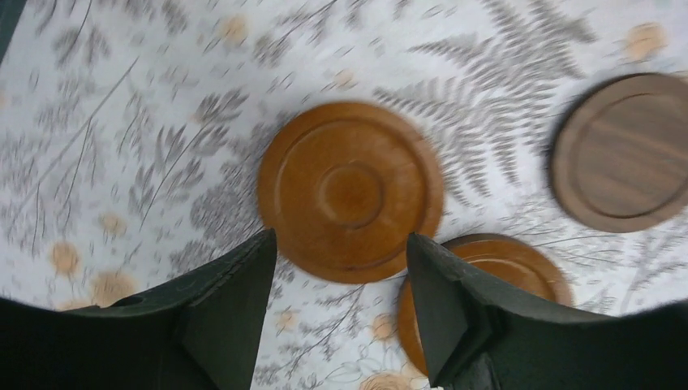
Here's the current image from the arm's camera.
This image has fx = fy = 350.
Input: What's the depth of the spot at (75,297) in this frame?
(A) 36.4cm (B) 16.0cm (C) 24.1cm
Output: C
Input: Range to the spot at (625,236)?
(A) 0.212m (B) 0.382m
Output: A
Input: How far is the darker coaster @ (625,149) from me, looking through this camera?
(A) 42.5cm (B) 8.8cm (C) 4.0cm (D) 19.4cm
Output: D
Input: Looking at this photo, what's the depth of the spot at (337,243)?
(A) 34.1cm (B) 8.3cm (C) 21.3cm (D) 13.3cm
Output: C
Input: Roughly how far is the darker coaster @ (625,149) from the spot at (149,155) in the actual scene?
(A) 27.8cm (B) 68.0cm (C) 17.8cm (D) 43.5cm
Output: A
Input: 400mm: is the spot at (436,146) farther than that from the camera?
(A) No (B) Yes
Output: A
